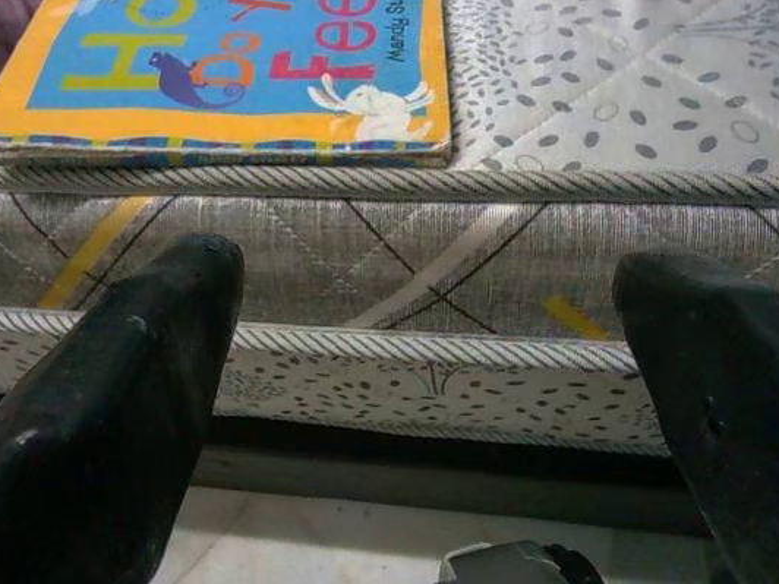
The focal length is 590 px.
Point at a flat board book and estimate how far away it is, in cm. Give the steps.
Pixel: (229, 30)
Edge pixels: (21, 37), (444, 37)
Apparent size = 444 − 21 = 423 px
True size ≈ 18.7 cm
Depth = focal length × true size / apparent size = 590 × 18.7 / 423 = 26.1 cm
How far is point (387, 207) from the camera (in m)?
0.23
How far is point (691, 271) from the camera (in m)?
0.08
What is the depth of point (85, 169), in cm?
23.7
